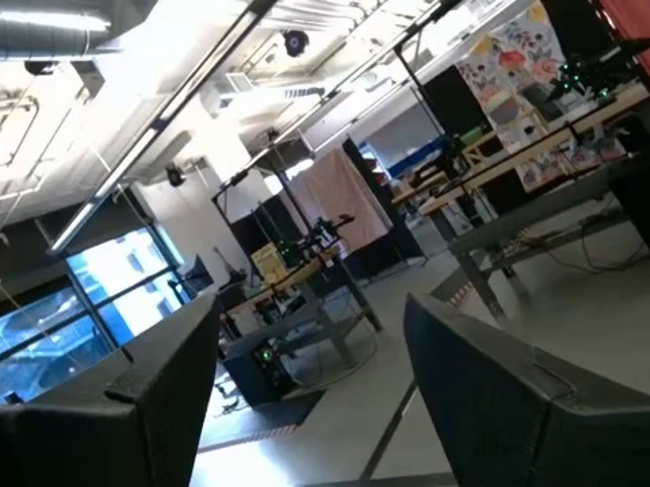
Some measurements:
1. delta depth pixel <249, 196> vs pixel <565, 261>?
200 cm.
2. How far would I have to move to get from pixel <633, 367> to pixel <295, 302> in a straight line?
230 cm.
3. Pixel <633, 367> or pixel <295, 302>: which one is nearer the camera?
Pixel <633, 367>.
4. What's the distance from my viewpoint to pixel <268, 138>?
569 cm.
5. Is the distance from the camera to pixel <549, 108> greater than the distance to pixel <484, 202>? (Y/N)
N.
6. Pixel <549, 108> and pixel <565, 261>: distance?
117 cm.
